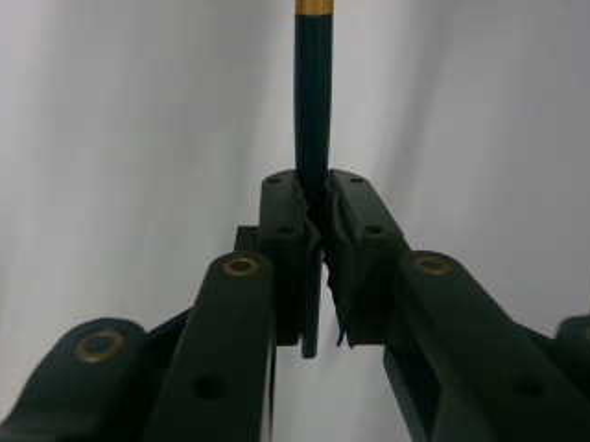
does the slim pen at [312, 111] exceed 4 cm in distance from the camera yes
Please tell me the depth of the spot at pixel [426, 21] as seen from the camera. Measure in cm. 15.7 cm, roughly.
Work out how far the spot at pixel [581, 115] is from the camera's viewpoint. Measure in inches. The depth is 6.0 in.
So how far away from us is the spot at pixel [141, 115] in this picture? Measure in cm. 16.1 cm from the camera.
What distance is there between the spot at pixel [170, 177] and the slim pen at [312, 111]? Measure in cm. roughly 9.5 cm
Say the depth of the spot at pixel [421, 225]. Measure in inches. It's 6.1 in away.
